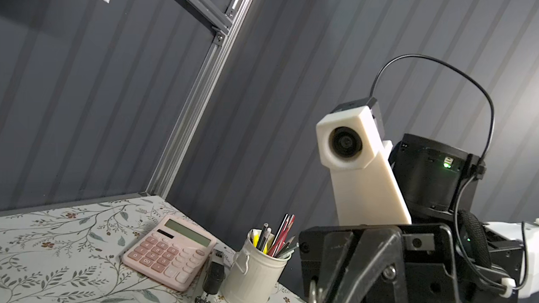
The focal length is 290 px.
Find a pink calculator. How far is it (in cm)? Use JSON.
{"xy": [169, 255], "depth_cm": 52.8}
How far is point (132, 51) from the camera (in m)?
0.547
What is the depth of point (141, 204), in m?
0.671
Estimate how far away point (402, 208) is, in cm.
19.4
